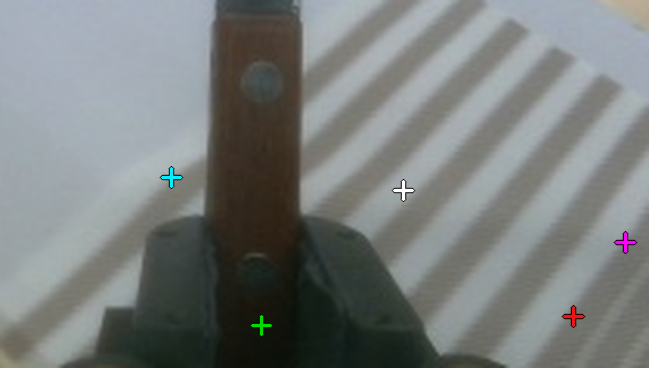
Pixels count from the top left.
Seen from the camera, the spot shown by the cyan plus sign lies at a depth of 10.0 inches.
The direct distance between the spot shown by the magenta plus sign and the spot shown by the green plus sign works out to 9.1 inches.
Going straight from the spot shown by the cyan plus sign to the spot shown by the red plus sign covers 6.1 inches.
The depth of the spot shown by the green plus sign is 3.4 inches.
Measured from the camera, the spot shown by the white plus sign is 10.7 inches away.
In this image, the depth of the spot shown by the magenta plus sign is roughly 11.1 inches.
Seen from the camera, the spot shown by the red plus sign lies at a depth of 10.3 inches.
